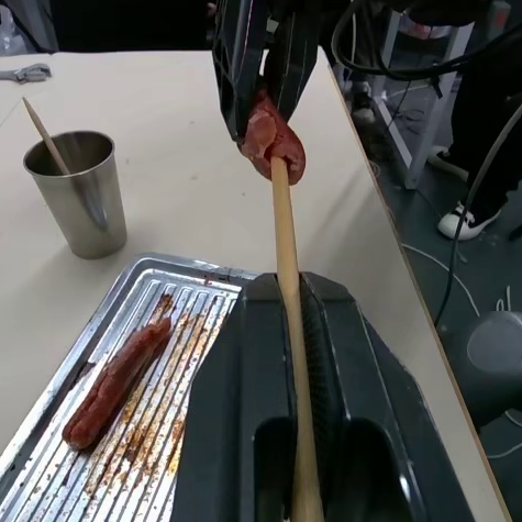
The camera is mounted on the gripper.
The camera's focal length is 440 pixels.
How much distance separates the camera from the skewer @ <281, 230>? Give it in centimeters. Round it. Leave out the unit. 11
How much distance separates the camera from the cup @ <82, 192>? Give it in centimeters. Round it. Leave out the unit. 31
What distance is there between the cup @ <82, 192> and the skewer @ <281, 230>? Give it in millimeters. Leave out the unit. 239
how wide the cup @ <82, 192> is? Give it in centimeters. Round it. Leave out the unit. 5
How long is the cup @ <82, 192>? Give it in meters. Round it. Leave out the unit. 0.10
